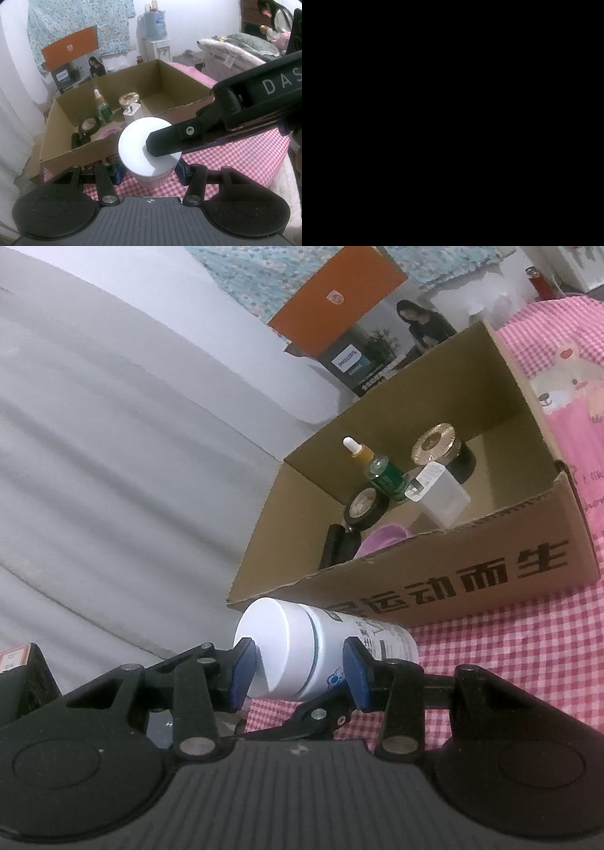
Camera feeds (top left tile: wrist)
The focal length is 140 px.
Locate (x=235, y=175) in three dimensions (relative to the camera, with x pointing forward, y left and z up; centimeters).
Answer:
(7.6, -5.6, -3.4)

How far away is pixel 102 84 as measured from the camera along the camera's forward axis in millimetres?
321

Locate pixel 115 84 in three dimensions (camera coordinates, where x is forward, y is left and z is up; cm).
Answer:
(33.5, 9.0, 9.6)

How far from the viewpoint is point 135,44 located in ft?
5.148

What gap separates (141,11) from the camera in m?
1.294

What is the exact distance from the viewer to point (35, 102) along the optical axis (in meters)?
0.920

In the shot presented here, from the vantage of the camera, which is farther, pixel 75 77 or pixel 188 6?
pixel 188 6

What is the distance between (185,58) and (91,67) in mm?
1373

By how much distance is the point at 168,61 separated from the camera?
1.701 metres

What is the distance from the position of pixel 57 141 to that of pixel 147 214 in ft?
0.810

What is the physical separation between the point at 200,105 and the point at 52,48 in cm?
98.6

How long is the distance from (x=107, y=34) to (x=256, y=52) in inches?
58.62

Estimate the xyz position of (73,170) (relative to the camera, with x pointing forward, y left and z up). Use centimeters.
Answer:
(8.3, 5.4, -3.3)

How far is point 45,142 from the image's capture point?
17.8cm

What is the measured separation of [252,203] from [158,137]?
0.069 meters

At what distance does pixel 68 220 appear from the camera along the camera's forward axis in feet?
0.132

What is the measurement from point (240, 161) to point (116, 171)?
0.251m

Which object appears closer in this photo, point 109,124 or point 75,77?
point 109,124

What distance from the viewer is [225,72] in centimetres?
63.5

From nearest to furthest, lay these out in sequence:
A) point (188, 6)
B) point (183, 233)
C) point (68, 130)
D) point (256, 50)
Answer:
1. point (183, 233)
2. point (68, 130)
3. point (256, 50)
4. point (188, 6)

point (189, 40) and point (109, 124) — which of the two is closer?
point (109, 124)

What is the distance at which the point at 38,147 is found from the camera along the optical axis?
0.694 meters

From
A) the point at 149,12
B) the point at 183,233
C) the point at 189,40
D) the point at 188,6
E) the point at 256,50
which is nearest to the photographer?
the point at 183,233
